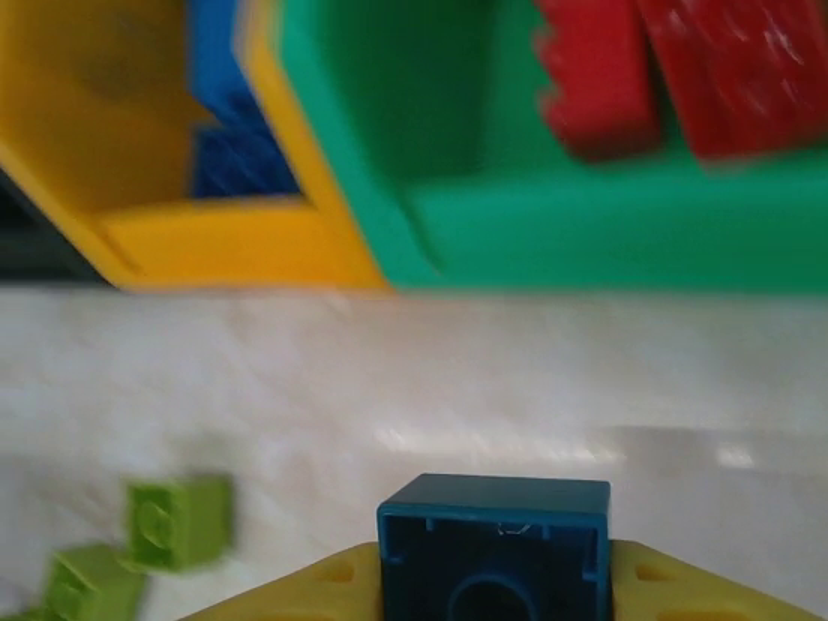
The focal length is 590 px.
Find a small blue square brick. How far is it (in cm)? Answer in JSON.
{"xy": [495, 561], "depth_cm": 7.7}
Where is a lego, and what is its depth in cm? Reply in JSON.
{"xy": [177, 519], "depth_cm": 20.1}
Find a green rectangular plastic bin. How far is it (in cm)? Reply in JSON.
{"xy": [417, 81], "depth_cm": 14.6}
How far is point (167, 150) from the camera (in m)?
0.215
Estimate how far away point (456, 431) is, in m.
0.182
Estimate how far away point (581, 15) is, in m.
0.136
